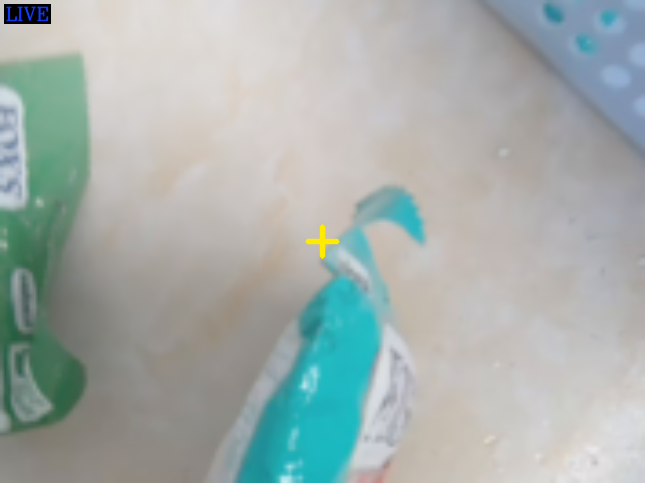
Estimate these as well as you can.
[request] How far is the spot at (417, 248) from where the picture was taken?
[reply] 22.3 cm.
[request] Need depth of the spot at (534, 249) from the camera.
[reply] 22.9 cm.
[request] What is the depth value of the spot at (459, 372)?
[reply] 22.0 cm.
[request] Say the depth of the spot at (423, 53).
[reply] 23.2 cm.
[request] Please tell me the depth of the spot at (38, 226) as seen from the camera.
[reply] 19.4 cm.
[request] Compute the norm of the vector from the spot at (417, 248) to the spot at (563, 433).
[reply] 8.3 cm.
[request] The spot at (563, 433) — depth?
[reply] 22.2 cm.
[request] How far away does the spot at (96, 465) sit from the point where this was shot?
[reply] 19.9 cm.
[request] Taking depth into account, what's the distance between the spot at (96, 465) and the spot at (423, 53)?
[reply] 18.9 cm.
